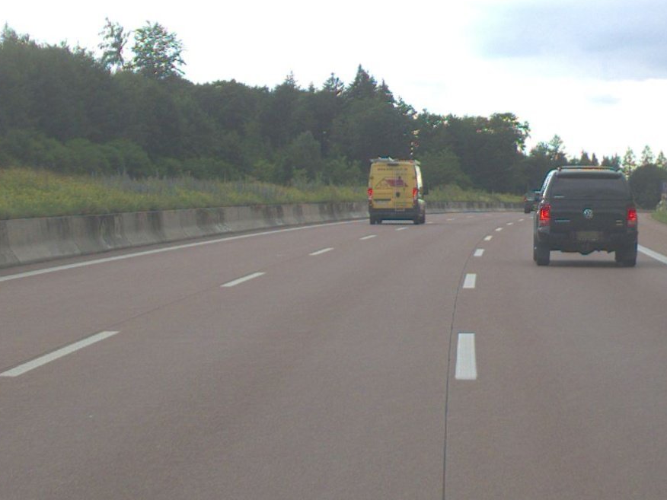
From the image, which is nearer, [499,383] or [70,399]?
[70,399]

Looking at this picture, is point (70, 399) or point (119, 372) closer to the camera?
point (70, 399)

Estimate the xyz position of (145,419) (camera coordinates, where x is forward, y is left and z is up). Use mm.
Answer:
(16332, 1169, -1053)

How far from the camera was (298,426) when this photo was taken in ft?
52.0

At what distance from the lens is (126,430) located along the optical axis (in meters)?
15.7

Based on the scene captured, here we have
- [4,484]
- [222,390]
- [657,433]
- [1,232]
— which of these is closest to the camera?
[4,484]

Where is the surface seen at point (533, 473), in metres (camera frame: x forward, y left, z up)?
(13.54, -1.04, -1.16)

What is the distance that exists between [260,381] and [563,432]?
420cm

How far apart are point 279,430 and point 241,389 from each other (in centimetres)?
298

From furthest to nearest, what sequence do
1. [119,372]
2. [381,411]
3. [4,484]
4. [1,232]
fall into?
[1,232] > [119,372] > [381,411] > [4,484]

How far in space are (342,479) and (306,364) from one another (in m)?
8.17

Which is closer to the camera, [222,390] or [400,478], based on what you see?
[400,478]

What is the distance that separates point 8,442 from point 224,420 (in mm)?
1882

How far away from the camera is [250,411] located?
16.9 m

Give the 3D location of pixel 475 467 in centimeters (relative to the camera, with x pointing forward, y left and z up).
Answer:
(1374, -75, -114)

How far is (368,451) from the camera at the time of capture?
47.5 feet

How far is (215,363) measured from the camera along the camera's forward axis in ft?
70.0

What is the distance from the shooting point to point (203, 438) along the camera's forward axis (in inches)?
598

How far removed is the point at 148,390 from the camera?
1857cm

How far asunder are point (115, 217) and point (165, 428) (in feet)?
135

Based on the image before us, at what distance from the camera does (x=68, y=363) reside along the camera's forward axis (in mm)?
21186

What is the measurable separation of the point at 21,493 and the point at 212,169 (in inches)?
2588

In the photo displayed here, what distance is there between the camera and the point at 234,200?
79.3 meters
